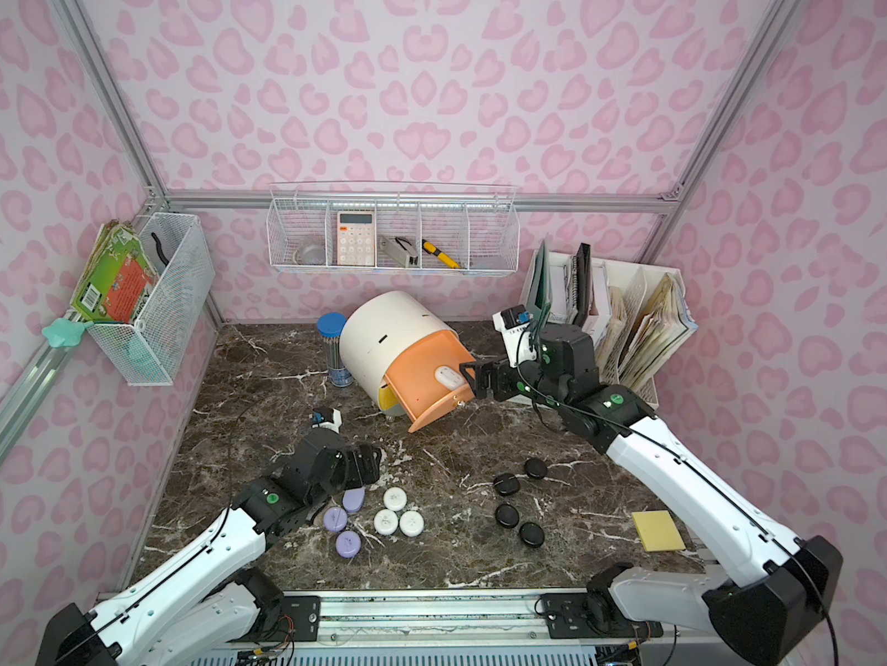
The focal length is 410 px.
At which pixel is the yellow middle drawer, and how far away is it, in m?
(387, 398), 0.881 m
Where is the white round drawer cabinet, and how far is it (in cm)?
(377, 328), 93.1 cm
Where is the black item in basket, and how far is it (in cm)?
(157, 242), 90.0 cm
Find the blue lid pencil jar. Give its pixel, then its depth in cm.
(330, 324), 94.2 cm
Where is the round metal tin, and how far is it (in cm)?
(309, 253), 95.9 cm
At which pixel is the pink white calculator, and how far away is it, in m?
(356, 243), 0.973 m
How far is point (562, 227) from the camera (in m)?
1.049
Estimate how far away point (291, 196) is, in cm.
94.6
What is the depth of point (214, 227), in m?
1.043
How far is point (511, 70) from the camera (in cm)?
79.7
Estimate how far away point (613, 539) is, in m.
0.836
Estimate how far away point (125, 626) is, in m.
0.418
